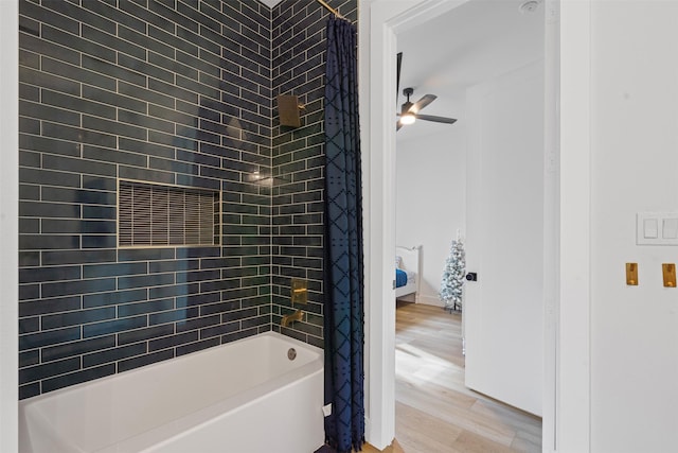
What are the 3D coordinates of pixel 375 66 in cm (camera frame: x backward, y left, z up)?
(-183, -21, 92)

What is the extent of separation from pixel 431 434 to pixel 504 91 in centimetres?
238

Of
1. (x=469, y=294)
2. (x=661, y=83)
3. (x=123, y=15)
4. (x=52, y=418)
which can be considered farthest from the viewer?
(x=469, y=294)

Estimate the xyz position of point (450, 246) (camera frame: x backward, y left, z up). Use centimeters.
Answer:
(-508, -179, -32)

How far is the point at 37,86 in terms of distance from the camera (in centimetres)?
142

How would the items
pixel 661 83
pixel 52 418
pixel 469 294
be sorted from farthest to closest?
pixel 469 294, pixel 52 418, pixel 661 83

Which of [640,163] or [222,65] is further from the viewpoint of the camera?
[222,65]

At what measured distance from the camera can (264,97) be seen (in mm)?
2350

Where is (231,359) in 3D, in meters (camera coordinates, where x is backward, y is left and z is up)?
(-2.08, 0.70, -0.87)

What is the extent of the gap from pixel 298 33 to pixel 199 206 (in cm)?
138

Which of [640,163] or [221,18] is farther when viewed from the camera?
[221,18]

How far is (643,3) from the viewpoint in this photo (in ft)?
3.64

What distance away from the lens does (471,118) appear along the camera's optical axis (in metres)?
2.50

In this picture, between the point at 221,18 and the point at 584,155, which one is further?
the point at 221,18

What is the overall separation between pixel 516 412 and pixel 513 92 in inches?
88.6

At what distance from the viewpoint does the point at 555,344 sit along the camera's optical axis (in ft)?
4.20

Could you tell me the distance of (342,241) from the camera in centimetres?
179

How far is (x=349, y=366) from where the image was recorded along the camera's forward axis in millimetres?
1767

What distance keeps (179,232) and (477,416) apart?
2.31m

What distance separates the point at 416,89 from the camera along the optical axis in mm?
3590

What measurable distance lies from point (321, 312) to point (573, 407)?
1318mm

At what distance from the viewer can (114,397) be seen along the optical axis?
5.21ft

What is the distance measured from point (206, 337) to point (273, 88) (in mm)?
1810
